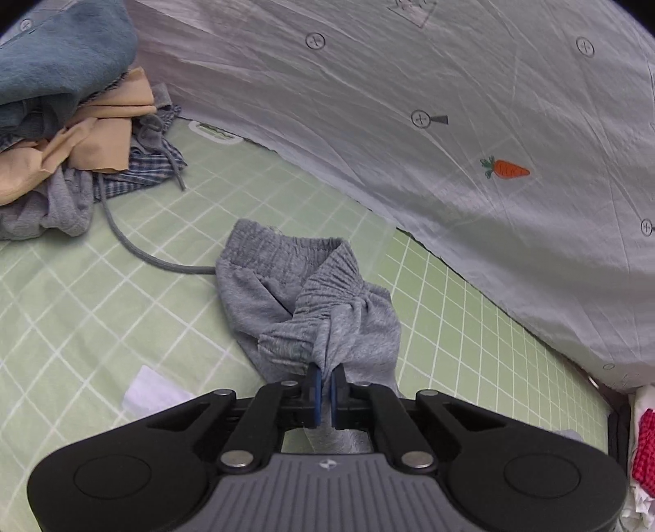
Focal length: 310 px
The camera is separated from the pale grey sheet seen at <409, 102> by 13.7in.
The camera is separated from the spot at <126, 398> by 7.1in.
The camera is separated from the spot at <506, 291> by 17.7in.
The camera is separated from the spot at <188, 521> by 1.5in.
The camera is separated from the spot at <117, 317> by 8.2in.
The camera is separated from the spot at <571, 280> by 15.0in.
